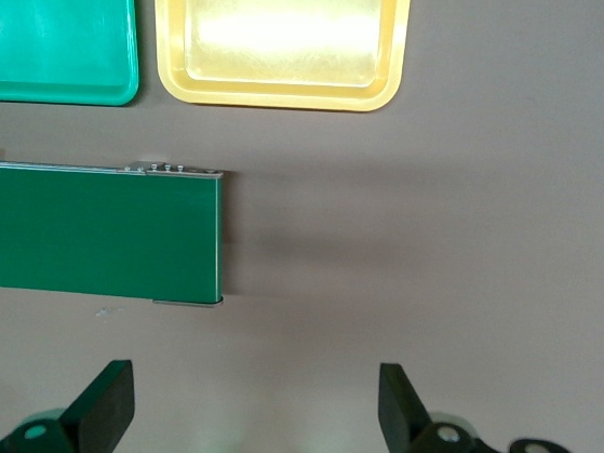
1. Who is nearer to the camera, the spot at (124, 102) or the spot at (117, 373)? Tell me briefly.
The spot at (117, 373), by the look of it.
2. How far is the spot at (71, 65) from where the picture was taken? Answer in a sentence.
The spot at (71, 65) sits about 477 millimeters away.
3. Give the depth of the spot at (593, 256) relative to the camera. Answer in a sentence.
I'd say 528 millimeters.
